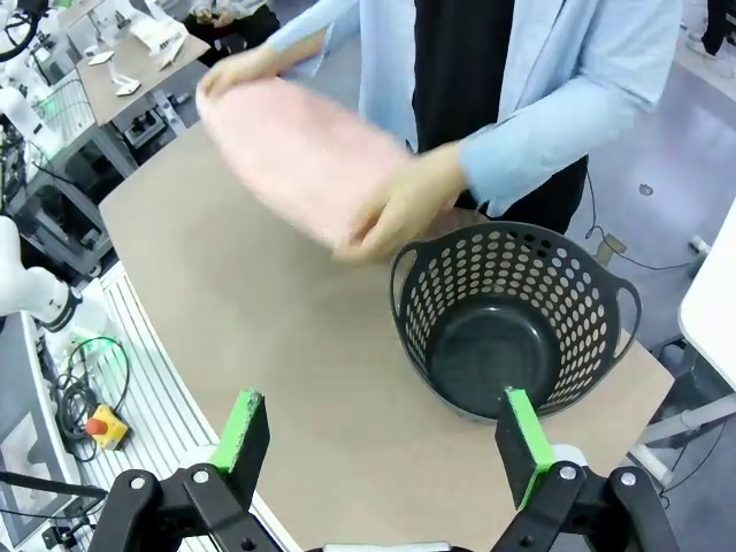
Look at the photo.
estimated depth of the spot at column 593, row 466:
0.506 m
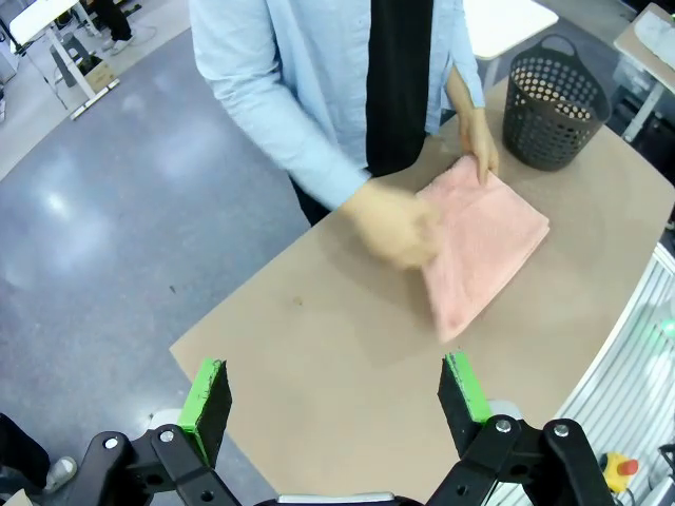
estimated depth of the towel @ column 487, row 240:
0.704 m
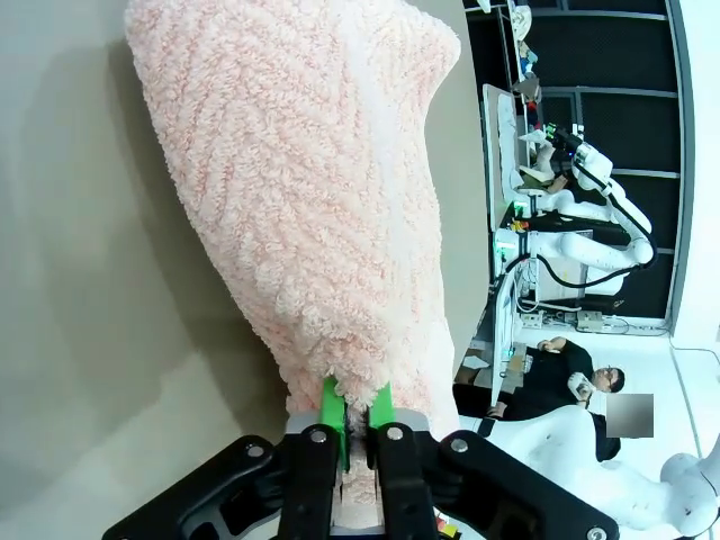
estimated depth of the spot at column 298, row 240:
0.118 m
